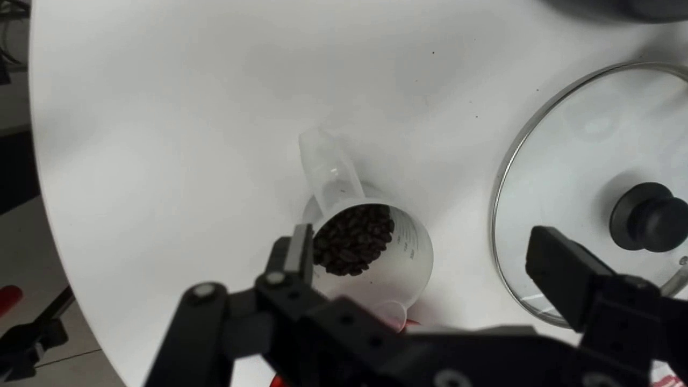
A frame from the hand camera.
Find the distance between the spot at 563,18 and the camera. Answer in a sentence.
The range from the camera to the spot at 563,18 is 31.0 cm.

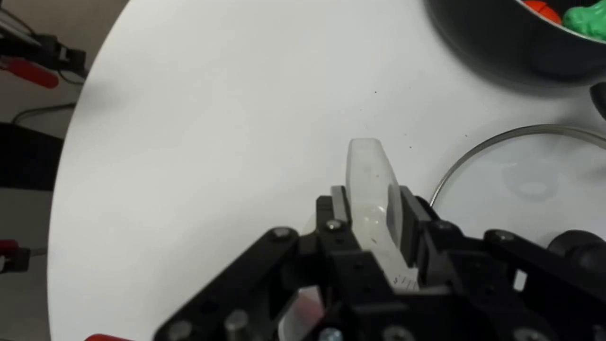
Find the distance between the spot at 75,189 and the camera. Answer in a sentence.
The range from the camera to the spot at 75,189 is 32.5 cm.

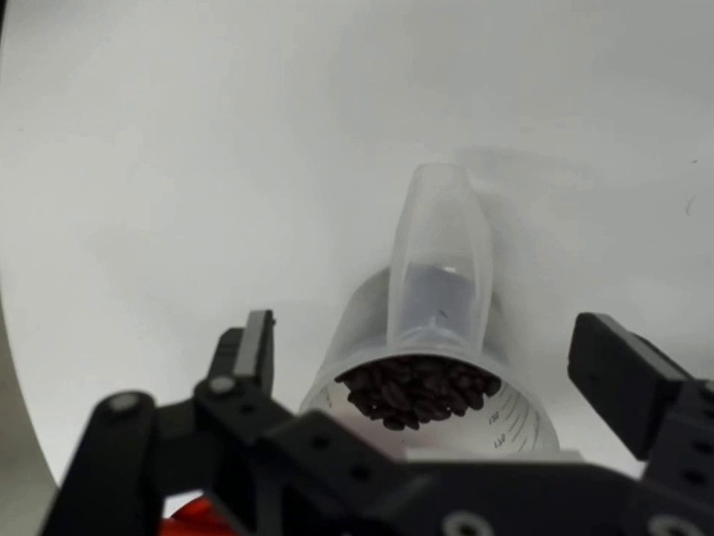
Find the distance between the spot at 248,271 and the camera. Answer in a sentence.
The range from the camera to the spot at 248,271 is 25.3 cm.

